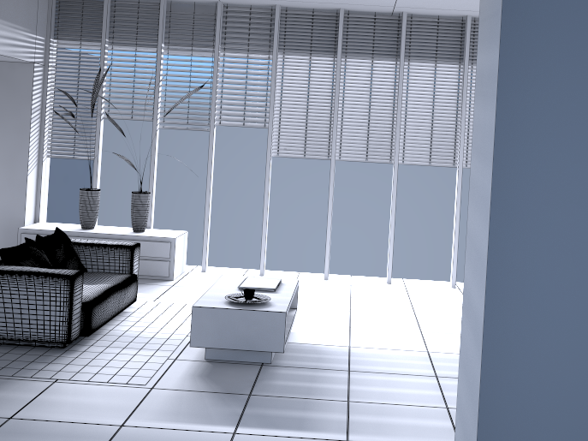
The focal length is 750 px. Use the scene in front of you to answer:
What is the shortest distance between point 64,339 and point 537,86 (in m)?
4.14

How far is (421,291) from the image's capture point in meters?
8.19

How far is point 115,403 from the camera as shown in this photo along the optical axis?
4.56 m

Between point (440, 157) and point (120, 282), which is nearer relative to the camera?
point (120, 282)

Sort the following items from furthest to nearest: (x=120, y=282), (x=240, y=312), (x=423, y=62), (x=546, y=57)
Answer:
(x=423, y=62)
(x=120, y=282)
(x=240, y=312)
(x=546, y=57)

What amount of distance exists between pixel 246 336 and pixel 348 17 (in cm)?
445

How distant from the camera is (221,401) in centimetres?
467

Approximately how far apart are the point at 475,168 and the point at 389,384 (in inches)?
126

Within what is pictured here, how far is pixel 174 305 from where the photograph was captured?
277 inches

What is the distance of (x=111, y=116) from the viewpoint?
871cm

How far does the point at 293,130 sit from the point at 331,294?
6.46ft

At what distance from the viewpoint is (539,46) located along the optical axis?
2184 mm

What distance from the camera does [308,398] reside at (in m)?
4.77

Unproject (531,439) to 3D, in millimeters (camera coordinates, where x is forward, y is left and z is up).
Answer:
(2314, -713, -653)

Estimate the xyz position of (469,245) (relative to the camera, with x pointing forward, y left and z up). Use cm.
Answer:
(220, -51, -7)

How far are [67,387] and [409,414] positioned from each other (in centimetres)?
206

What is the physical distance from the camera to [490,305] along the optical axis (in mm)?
2280

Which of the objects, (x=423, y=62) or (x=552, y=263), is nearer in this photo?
(x=552, y=263)

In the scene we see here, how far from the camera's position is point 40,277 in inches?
212

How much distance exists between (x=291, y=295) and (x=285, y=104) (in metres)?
3.30

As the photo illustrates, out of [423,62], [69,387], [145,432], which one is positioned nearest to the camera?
[145,432]

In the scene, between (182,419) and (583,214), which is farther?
(182,419)

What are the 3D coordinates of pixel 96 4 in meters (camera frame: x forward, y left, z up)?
(8.78, 2.32, 2.53)
